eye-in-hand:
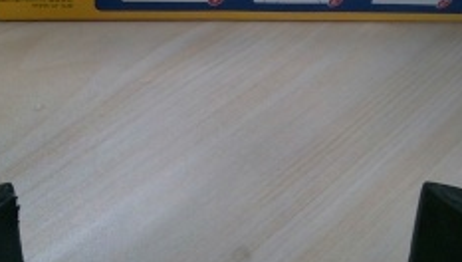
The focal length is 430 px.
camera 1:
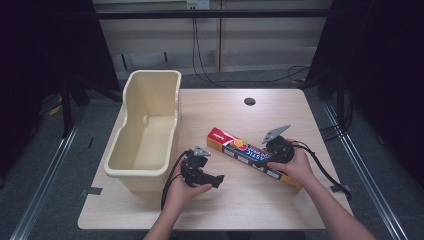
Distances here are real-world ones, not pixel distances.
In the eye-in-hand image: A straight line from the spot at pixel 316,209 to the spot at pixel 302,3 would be nine centimetres long.
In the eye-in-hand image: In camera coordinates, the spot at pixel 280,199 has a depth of fifteen centimetres.
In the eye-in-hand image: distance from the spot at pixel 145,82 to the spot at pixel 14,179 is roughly six centimetres
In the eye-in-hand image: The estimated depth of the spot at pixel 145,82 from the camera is sixteen centimetres.
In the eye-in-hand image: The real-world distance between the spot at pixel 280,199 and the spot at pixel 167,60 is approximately seven centimetres.
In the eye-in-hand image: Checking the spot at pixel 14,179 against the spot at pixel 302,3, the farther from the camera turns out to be the spot at pixel 302,3.
